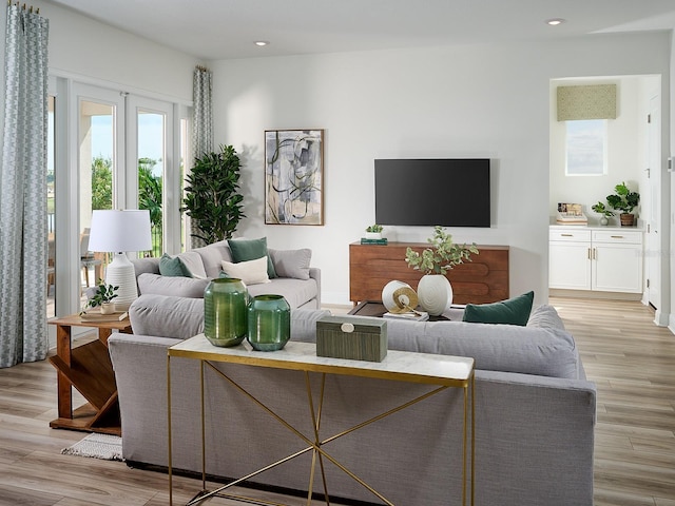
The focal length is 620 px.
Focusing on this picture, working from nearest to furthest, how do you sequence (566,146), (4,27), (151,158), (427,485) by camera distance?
(427,485)
(4,27)
(151,158)
(566,146)

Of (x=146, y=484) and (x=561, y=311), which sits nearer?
(x=146, y=484)

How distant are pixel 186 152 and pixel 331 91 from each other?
1.83 m

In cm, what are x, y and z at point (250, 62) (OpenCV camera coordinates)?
(-101, -222, 722)

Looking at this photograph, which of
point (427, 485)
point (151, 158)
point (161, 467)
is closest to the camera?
point (427, 485)

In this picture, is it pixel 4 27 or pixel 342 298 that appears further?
pixel 342 298

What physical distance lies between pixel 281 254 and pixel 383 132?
1935mm

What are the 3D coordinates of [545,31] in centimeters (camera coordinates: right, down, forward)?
(198, -211, 589)

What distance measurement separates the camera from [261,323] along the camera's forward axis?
7.43 feet

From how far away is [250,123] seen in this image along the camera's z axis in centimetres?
728

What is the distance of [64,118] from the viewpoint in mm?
5270

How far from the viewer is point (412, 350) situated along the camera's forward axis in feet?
7.78

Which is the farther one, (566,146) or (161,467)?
(566,146)

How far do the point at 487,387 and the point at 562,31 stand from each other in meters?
4.76

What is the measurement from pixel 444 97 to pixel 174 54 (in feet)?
9.72

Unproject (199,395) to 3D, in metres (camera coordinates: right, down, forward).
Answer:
(-0.59, 0.61, 2.66)

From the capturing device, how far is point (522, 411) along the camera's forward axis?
2199 mm

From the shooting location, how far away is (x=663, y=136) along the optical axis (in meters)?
5.98

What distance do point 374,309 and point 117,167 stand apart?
3093 mm

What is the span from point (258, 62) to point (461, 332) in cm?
562

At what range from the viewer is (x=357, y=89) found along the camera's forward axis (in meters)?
6.86

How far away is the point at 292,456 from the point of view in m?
2.51

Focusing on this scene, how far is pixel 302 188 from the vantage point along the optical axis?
281 inches
